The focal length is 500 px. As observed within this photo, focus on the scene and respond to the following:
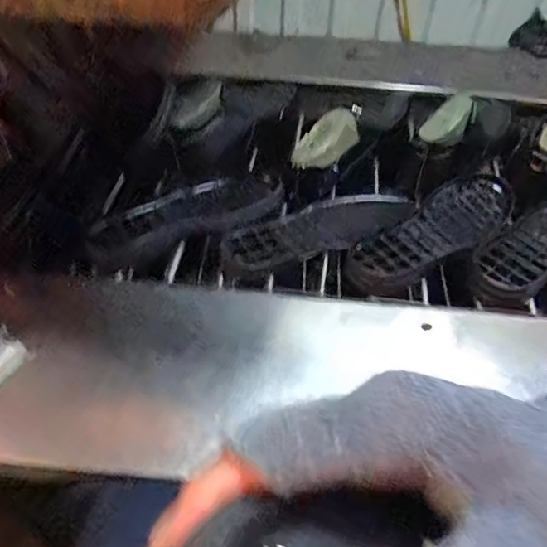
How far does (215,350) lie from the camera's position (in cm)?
53.4

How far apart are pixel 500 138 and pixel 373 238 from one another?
1.003 feet

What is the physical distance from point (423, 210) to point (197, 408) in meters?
0.40

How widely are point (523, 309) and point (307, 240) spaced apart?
28.3 cm

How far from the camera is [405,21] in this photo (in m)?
1.05

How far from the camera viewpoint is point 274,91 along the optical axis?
857 millimetres

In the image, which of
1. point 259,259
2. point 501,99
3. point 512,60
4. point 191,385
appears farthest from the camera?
point 512,60

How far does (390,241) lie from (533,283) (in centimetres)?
17.7

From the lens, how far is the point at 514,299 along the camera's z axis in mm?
611

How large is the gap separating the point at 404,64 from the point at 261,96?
34.5 cm

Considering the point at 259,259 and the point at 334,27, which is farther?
the point at 334,27

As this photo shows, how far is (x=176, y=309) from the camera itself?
551 millimetres

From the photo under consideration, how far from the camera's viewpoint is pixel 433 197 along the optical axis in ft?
2.29

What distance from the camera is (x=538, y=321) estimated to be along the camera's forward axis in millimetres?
553

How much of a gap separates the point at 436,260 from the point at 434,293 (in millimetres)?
42

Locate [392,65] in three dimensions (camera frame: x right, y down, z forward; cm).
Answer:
(24.3, -42.6, 101.6)

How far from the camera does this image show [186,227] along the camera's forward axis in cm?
69.4

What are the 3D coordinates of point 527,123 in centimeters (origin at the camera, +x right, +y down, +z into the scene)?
(41.2, -24.4, 80.6)

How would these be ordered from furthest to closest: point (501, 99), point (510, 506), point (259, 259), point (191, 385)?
point (501, 99)
point (259, 259)
point (191, 385)
point (510, 506)

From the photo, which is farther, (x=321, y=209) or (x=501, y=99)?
(x=501, y=99)

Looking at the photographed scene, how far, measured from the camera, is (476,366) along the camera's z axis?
54.1 cm

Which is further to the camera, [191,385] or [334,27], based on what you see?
[334,27]

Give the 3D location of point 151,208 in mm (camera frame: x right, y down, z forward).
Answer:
(-168, -90, 685)
